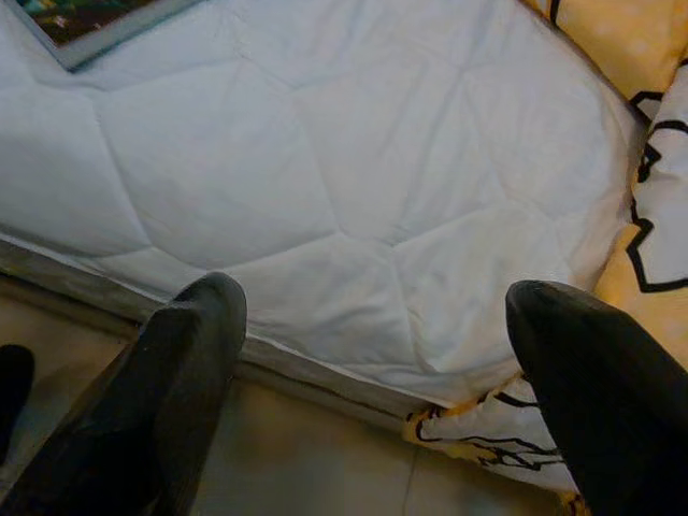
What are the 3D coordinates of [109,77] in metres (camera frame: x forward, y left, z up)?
(0.245, 0.129, 0.098)

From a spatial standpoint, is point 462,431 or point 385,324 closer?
point 385,324

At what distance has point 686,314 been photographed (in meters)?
0.265

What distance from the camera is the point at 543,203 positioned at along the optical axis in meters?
0.289

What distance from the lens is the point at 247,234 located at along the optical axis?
26.3cm

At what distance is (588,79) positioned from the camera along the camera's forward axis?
31.9 centimetres

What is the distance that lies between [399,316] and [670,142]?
0.211m

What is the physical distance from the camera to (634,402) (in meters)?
0.063

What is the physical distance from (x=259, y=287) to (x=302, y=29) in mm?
164

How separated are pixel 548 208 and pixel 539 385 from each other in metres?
0.228

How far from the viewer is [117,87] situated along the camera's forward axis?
0.805 ft

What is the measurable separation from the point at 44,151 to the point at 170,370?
0.242 meters

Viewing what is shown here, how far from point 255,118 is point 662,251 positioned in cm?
25.9

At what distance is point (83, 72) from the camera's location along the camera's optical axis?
243 mm

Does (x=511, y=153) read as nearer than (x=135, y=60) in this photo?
No

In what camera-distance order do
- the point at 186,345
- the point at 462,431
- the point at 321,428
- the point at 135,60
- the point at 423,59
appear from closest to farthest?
the point at 186,345 → the point at 135,60 → the point at 423,59 → the point at 462,431 → the point at 321,428

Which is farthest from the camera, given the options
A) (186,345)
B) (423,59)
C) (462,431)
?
(462,431)

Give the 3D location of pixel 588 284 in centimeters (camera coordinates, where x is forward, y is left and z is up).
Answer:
(27.9, -15.8, -2.0)

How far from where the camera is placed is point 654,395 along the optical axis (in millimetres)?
61

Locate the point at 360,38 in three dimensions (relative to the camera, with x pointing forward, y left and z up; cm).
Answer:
(28.4, -1.3, 14.0)

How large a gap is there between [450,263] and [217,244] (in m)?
0.146

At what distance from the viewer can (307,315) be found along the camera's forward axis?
286 millimetres

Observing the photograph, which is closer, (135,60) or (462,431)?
(135,60)
